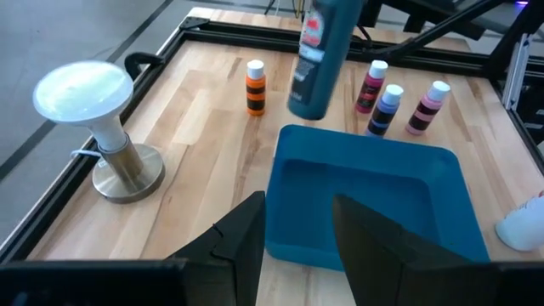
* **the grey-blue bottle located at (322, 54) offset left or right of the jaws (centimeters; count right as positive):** 3.8
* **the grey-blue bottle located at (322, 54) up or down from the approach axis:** up
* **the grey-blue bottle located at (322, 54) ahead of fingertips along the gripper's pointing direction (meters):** 0.200
